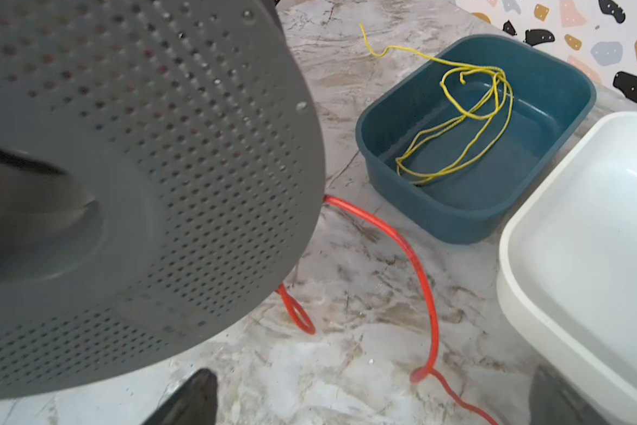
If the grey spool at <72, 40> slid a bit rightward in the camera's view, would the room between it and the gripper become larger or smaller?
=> smaller
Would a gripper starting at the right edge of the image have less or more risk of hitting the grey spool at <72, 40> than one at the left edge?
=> less
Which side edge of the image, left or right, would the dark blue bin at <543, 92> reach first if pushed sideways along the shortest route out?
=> right
